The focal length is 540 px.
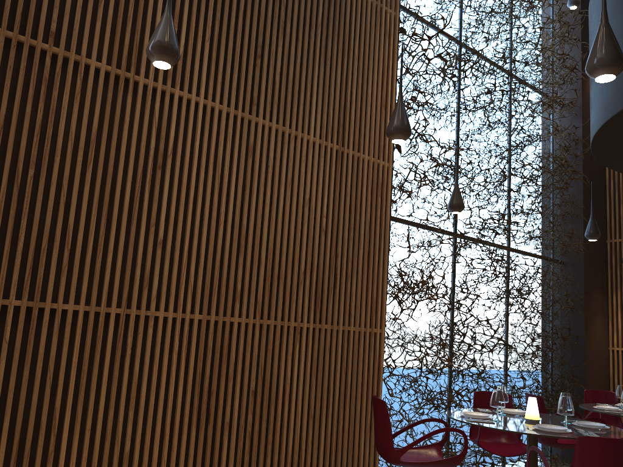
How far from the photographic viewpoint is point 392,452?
5.04 m

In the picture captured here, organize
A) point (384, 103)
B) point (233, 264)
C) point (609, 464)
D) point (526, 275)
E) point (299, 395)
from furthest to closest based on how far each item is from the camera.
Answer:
1. point (526, 275)
2. point (384, 103)
3. point (299, 395)
4. point (233, 264)
5. point (609, 464)

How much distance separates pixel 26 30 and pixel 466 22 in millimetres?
6527

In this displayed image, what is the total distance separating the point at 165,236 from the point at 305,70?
2.35 meters

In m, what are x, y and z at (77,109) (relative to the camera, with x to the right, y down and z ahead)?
(-1.80, -1.07, 4.15)

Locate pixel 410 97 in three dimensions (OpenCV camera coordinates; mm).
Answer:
(1348, -2051, 7351)

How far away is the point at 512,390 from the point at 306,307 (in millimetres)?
4465

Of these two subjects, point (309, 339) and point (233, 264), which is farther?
point (309, 339)

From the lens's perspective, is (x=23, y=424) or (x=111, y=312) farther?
(x=111, y=312)

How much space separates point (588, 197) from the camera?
9.51m

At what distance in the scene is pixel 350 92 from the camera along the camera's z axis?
6.07m

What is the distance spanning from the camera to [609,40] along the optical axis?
2.90 meters

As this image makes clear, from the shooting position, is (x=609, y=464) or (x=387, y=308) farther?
(x=387, y=308)

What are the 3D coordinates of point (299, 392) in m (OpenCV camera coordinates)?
(-0.12, 1.40, 5.23)

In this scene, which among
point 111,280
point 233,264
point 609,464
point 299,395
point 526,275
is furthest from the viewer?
point 526,275

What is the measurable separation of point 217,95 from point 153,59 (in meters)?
1.87

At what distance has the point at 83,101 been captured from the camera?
423 cm

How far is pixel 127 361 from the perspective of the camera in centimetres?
423

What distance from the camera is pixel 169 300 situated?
14.8 feet

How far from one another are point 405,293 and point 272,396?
2134 millimetres

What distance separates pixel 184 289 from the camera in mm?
4633

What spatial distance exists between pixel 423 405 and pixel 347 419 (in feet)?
4.54

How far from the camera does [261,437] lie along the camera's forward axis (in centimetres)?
495
